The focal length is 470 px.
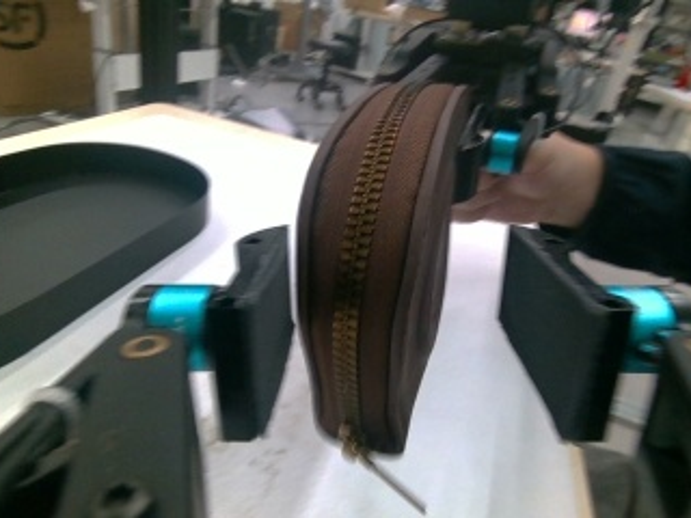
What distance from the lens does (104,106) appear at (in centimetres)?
206.8

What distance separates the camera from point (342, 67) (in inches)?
153.88

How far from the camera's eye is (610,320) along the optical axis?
72mm

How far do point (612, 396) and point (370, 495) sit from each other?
163 mm

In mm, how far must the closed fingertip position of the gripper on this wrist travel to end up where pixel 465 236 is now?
376

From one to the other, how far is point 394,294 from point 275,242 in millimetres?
30

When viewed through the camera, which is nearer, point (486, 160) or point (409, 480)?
point (486, 160)

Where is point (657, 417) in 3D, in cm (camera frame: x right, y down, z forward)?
(4.7, 2.4, 6.9)

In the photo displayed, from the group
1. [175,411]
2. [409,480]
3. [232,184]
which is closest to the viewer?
[175,411]

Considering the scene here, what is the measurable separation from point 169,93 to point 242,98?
74.55 inches

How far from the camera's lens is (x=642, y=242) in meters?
0.325

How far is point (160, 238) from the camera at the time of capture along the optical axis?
0.328 m

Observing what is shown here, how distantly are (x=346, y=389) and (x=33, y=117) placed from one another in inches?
104.65

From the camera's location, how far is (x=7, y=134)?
2.002m

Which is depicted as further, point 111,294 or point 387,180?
point 111,294

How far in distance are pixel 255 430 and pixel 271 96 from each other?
11.473ft

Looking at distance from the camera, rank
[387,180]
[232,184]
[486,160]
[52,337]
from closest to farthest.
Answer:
[387,180], [486,160], [52,337], [232,184]

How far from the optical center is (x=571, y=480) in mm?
238

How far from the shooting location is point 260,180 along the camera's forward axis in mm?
496

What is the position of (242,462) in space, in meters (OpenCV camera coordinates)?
(-0.047, 0.093, 0.214)

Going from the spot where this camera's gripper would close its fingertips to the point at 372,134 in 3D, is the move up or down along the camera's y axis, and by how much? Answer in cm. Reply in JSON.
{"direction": "up", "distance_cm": 3.2}

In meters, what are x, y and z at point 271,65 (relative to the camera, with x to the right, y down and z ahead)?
(-0.629, -1.637, 3.976)

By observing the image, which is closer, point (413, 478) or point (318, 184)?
point (318, 184)

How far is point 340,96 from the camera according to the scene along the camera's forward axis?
3.568 m

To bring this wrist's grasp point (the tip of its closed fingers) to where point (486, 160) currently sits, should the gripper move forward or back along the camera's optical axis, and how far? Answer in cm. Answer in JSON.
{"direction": "forward", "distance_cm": 6.6}

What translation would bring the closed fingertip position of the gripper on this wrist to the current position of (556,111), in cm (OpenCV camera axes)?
(7.9, -7.1, 8.6)

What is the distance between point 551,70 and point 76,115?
8.428ft
